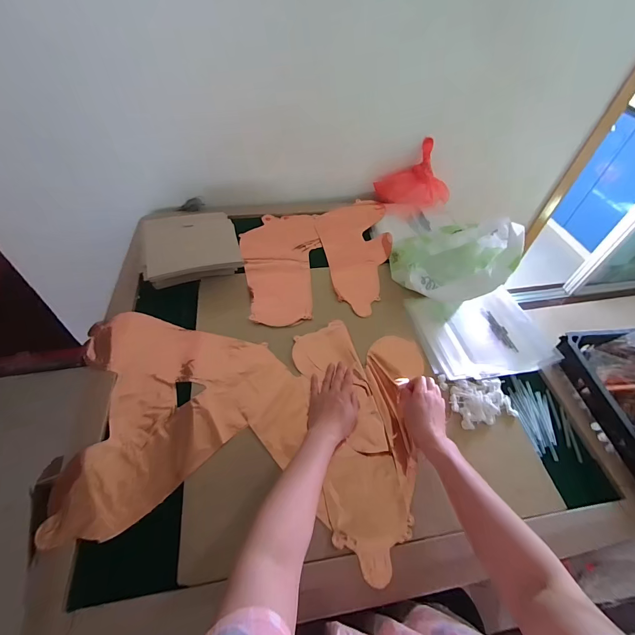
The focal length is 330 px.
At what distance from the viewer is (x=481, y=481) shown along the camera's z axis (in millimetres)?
461

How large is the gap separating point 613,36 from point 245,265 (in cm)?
112.9

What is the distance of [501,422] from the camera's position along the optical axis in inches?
24.53

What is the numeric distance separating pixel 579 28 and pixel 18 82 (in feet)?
4.670

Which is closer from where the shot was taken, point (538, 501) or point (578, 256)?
point (538, 501)

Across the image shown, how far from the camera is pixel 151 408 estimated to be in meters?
0.589

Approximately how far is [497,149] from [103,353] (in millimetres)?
1237

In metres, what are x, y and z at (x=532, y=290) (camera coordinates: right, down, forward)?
(1.329, -0.166, 2.042)

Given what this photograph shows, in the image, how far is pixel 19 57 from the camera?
2.602 feet

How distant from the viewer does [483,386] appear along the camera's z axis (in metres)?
0.644

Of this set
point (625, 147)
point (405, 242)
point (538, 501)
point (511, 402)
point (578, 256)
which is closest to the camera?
point (538, 501)

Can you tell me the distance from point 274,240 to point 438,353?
51.8 centimetres

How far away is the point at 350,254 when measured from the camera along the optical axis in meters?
0.885

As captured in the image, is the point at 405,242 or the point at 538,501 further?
the point at 405,242

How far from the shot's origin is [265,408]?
610 millimetres

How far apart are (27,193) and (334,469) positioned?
1113 mm

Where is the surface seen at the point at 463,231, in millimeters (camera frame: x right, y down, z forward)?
(327, -192, 738)

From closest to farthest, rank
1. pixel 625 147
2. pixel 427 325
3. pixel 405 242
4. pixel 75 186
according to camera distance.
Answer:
pixel 427 325 < pixel 405 242 < pixel 75 186 < pixel 625 147

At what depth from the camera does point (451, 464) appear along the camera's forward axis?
0.480 m

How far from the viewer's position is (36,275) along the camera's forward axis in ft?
3.410

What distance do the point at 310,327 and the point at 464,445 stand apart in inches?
14.61

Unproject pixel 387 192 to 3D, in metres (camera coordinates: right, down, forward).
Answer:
(0.213, -0.378, 1.002)

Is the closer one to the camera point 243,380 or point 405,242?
point 243,380
